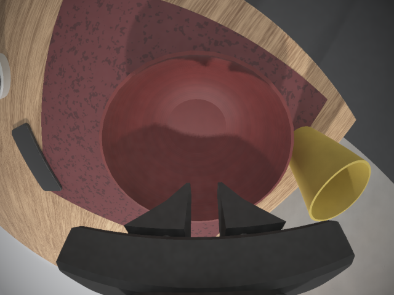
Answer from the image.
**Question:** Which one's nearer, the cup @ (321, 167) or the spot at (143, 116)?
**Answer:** cup @ (321, 167)

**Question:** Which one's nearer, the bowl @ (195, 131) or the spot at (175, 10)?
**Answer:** spot at (175, 10)

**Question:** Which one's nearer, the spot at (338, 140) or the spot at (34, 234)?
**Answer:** spot at (338, 140)

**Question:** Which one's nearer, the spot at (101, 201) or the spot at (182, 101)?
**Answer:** spot at (182, 101)

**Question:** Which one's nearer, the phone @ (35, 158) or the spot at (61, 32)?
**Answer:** spot at (61, 32)

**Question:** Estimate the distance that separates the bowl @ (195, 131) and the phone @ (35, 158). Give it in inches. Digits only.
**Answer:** 12.6

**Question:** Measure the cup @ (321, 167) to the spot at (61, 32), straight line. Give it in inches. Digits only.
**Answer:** 13.9

